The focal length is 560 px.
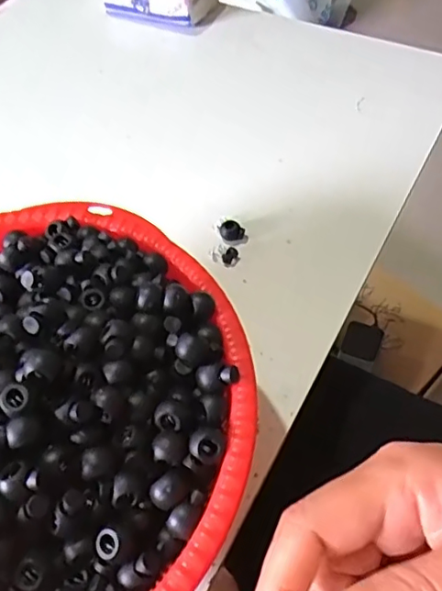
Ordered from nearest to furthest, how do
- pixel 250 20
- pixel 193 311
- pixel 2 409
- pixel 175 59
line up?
pixel 2 409, pixel 193 311, pixel 250 20, pixel 175 59

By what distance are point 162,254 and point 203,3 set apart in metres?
0.373

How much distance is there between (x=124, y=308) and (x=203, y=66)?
1.333 feet

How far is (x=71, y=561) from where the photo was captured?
0.765 feet

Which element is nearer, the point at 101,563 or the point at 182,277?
the point at 101,563

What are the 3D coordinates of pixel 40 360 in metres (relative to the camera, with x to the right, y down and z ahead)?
(-0.076, 0.027, 0.239)

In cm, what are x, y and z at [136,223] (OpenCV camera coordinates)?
(-4.8, -4.1, 31.7)

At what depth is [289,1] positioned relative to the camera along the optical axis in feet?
3.920

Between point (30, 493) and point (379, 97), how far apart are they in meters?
0.491

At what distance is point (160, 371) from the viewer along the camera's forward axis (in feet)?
0.861

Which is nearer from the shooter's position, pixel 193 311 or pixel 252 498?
pixel 193 311

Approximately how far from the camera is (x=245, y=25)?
1.777ft

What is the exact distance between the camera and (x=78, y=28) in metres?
0.605

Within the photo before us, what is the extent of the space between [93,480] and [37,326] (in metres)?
0.071

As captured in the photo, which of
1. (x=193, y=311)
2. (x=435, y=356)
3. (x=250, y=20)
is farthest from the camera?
(x=435, y=356)

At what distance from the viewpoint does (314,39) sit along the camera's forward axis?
53.3 cm

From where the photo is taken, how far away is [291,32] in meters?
0.537

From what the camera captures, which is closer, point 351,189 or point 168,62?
point 168,62

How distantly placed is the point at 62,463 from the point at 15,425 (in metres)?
0.025

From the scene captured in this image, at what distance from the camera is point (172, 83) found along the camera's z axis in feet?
2.050

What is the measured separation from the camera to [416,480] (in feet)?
0.602

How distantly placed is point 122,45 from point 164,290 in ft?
1.419

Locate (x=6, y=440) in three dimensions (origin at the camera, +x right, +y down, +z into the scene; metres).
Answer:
(-0.086, 0.058, 0.228)
